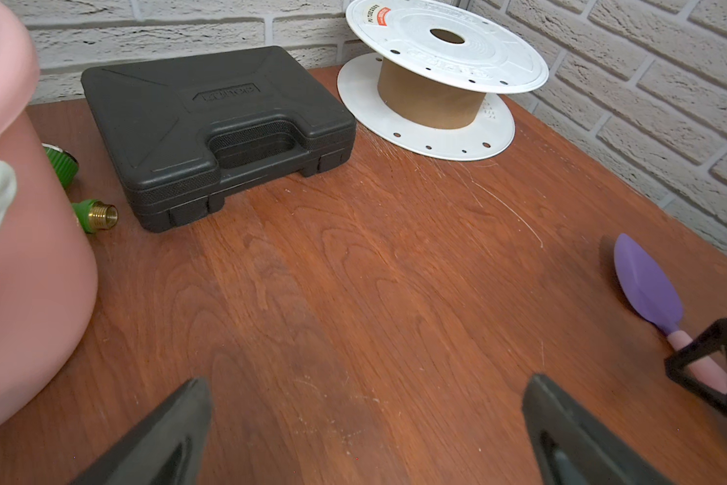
**Question:** how far from the purple trowel at (650, 292) are the gripper tips right now
**Answer:** 412mm.

**Question:** how far left-right is the black case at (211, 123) relative to the hand
**Answer:** 151mm left.

**Question:** Distance the end effector must still advance to come level with the black case?
**Answer:** 250mm.

